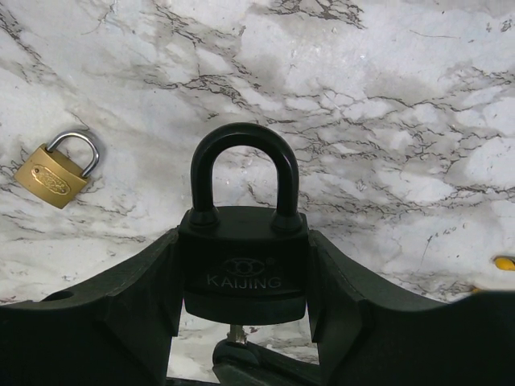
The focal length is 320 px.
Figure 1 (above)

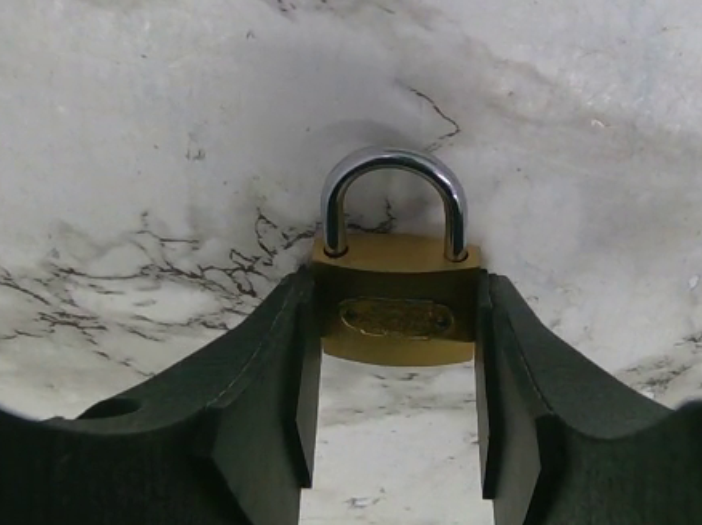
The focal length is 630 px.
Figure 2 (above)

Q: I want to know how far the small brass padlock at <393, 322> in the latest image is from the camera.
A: I'd say 14.1 centimetres.
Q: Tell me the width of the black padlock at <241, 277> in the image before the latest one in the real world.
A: Somewhere near 5.2 centimetres.
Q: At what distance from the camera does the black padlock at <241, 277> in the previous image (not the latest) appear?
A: 13.0 centimetres.
